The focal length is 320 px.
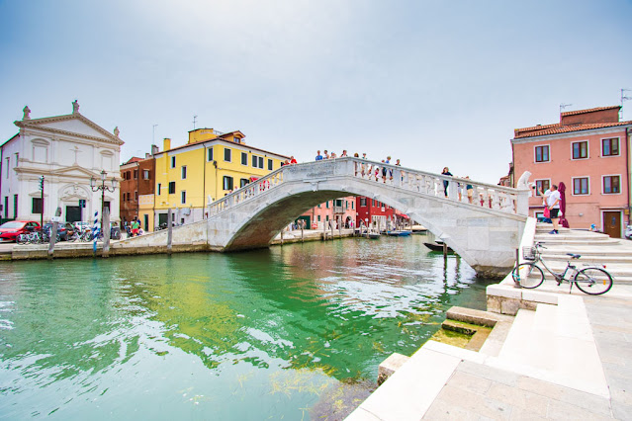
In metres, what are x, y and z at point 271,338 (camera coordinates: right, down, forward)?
(-0.72, 2.07, 5.11)

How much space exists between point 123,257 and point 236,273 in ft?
21.3

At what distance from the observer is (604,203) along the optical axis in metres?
16.5

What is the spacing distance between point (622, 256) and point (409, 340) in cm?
457

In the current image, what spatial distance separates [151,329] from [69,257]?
10.7 meters

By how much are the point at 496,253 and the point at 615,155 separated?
13.9 m

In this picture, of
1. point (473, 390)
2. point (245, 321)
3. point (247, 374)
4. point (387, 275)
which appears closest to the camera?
point (473, 390)

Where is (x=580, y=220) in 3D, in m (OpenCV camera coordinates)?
(14.12, 0.56, 16.89)

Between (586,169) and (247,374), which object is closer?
(247,374)

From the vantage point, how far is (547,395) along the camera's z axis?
2055mm

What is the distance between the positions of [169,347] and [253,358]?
4.51 ft

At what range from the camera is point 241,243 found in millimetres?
17906

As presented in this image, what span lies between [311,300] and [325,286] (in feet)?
5.86

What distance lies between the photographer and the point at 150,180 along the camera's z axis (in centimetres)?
2747

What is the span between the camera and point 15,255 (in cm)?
1202

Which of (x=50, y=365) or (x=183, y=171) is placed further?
(x=183, y=171)

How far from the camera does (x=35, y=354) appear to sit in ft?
14.6

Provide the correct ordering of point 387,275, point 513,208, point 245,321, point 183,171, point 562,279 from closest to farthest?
point 562,279
point 245,321
point 513,208
point 387,275
point 183,171

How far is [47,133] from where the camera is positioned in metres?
22.4

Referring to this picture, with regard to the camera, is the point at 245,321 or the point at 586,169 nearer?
the point at 245,321

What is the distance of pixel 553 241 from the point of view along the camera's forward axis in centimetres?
754

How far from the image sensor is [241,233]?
16484mm

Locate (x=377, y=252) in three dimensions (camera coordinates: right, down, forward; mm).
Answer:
(3703, 2538, 19078)
